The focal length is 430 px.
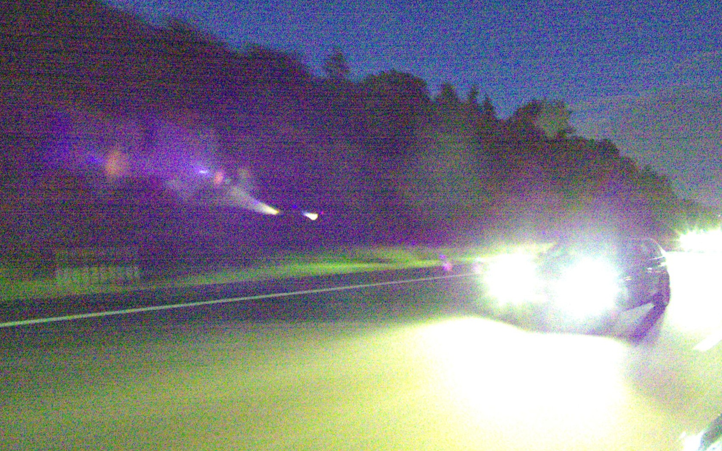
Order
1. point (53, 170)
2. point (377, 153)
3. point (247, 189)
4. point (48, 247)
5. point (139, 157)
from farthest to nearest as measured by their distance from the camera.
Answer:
point (377, 153)
point (247, 189)
point (139, 157)
point (53, 170)
point (48, 247)

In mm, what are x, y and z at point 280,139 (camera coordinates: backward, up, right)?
(-22815, 4417, -4270)

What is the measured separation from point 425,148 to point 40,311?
28303 mm

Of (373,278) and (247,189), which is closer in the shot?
(373,278)

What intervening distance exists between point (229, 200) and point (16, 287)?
9.61 meters

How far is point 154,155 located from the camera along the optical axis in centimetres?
1703

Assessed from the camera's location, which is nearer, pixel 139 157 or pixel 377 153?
pixel 139 157

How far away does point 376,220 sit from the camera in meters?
22.7

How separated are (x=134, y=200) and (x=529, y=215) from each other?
1151 inches

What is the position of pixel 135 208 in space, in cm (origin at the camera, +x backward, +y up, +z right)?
(-1556, 59, -816)

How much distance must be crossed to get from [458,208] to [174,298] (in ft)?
72.1

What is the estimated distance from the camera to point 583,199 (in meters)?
43.9

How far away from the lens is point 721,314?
24.6ft

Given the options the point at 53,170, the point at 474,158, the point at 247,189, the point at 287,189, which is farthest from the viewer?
the point at 474,158

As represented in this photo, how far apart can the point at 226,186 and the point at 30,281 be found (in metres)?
9.32

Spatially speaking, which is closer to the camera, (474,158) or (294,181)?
(294,181)

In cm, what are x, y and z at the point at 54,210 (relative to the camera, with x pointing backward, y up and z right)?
(-1404, 46, -1000)

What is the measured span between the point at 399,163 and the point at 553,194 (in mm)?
17966

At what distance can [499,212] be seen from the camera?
31.4 meters

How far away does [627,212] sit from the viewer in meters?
50.1

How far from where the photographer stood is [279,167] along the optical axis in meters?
21.4

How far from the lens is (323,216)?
67.9 ft

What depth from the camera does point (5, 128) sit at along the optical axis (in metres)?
16.0
